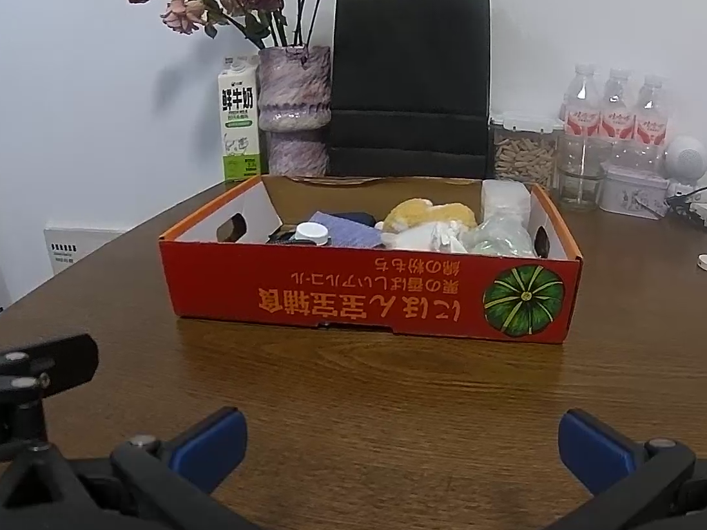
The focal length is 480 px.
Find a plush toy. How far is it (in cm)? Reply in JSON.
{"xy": [412, 212], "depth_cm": 49.0}
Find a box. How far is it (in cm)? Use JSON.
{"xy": [476, 296], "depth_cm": 34.9}
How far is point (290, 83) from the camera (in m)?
0.734
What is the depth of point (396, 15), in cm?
66.9
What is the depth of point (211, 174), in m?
0.978
